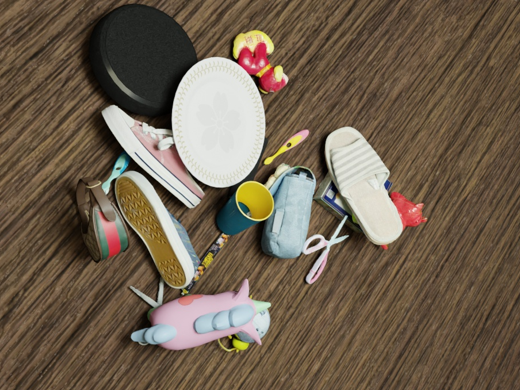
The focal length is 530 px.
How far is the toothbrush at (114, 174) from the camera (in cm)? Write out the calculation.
Edge pixels: (127, 154), (104, 192)
Physical size across the view ≈ 7.9 cm
Apparent size = √((127 − 104)² + (192 − 154)²) = 44 px
Depth = focal length × physical size ÷ apparent size = 530 × 7.9 ÷ 44 = 95.2 cm
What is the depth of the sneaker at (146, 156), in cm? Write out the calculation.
Edge pixels: (107, 106), (203, 196)
Physical size across the view ≈ 24.0 cm
Apparent size = √((203 − 107)² + (196 − 106)²) = 132 px
Depth = focal length × physical size ÷ apparent size = 530 × 24.0 ÷ 132 = 96.4 cm
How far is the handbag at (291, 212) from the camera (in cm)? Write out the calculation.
Edge pixels: (296, 166), (280, 258)
Physical size across the view ≈ 19.1 cm
Apparent size = √((296 − 280)² + (258 − 166)²) = 93 px
Depth = focal length × physical size ÷ apparent size = 530 × 19.1 ÷ 93 = 108.8 cm
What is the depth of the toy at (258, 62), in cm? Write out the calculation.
Edge pixels: (239, 33), (282, 88)
Physical size across the view ≈ 14.2 cm
Apparent size = √((282 − 239)² + (88 − 33)²) = 70 px
Depth = focal length × physical size ÷ apparent size = 530 × 14.2 ÷ 70 = 107.5 cm
